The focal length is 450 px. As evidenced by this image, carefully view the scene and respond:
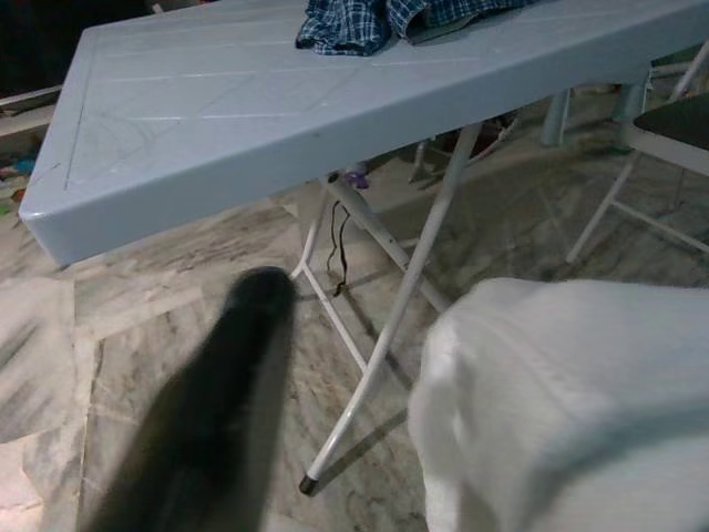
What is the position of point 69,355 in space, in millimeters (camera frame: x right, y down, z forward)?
(-780, 240, 1218)

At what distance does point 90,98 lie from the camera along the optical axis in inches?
19.22

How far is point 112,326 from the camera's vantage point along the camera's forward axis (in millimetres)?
1283

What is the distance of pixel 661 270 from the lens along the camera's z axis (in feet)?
3.81

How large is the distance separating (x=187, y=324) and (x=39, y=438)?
0.41 metres

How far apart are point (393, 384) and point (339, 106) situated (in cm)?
76.5

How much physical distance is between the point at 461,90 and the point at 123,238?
277 mm

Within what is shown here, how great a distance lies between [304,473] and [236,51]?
746mm

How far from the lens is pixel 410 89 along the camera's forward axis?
35.7cm

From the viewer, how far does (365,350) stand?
109.0cm

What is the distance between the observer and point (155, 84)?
19.12 inches

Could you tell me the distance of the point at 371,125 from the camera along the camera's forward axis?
13.51 inches

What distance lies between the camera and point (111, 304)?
1.36 meters

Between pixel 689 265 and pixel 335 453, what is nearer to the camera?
pixel 335 453

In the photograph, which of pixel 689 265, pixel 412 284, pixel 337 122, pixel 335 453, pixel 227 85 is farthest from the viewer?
pixel 689 265

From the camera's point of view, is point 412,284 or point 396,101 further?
point 412,284

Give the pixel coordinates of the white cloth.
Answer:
(554, 388)

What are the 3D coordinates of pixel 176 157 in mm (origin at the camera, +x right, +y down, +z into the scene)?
(-131, -78, 326)
